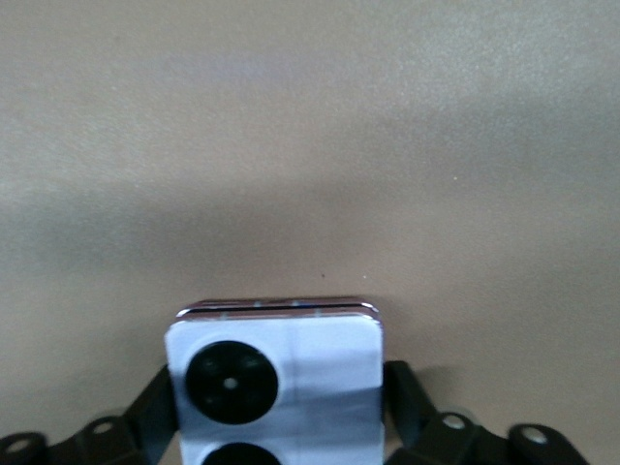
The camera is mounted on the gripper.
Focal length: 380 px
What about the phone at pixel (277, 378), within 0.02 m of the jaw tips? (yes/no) No.
